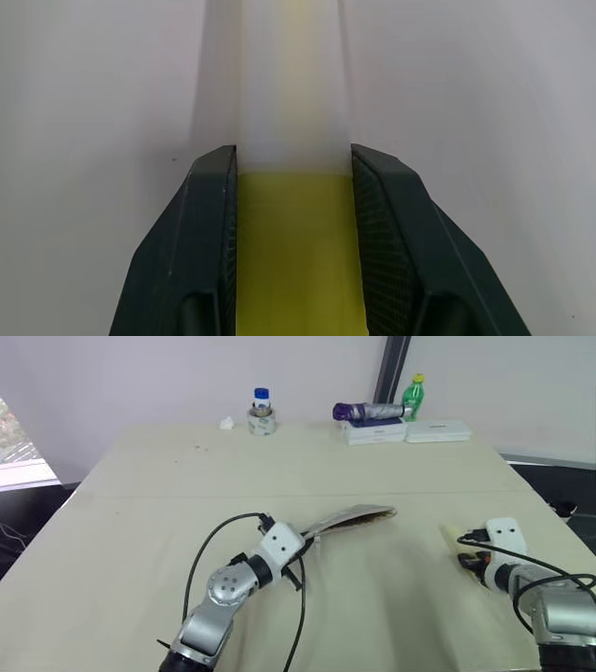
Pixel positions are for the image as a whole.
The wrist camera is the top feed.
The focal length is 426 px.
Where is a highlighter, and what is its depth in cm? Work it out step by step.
Location: (286, 80)
Edge pixels: (237, 136), (349, 136)
Size in the image = 349 - 237 = 112 px
True size ≈ 2.4 cm
Distance = focal length * true size / size in the image = 426 * 2.4 / 112 = 9.1 cm
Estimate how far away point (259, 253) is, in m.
0.081
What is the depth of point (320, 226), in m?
0.083
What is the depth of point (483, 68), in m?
0.124
